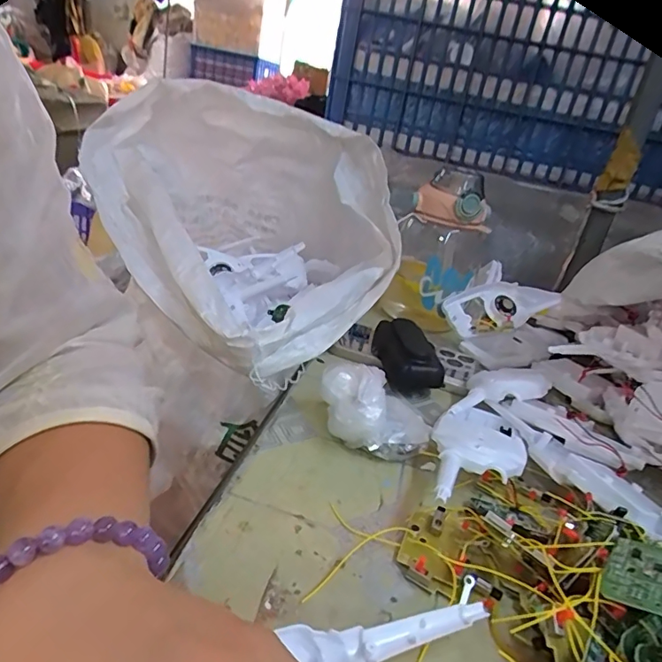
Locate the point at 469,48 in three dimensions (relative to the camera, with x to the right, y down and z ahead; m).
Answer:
(0.297, -0.607, 1.062)

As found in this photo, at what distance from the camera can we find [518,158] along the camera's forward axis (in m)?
1.084

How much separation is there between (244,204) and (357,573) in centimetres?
49.8

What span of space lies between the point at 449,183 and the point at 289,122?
19.4cm

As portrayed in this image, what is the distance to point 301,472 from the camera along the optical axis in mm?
322

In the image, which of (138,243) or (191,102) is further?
(191,102)

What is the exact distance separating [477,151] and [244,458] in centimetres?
98.2

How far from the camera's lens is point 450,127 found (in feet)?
3.523

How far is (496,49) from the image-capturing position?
3.506ft

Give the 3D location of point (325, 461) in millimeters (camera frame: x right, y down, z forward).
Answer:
(-4, 90, 340)

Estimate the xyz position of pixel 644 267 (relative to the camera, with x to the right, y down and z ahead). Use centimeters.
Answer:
(24.4, -4.9, 38.5)

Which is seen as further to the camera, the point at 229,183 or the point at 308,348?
the point at 229,183

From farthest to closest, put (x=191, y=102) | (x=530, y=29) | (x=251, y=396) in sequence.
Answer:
(x=530, y=29)
(x=191, y=102)
(x=251, y=396)

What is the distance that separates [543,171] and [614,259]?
753mm

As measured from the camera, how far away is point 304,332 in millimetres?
376

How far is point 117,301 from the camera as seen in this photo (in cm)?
31.3

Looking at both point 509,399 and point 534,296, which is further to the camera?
point 534,296

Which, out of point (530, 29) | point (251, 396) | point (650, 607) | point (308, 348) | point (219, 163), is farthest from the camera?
point (530, 29)

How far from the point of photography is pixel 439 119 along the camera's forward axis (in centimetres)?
106.5

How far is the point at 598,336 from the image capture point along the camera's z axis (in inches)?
17.34

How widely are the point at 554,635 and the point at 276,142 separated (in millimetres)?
504

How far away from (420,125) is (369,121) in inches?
4.41

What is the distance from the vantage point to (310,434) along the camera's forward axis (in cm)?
36.2
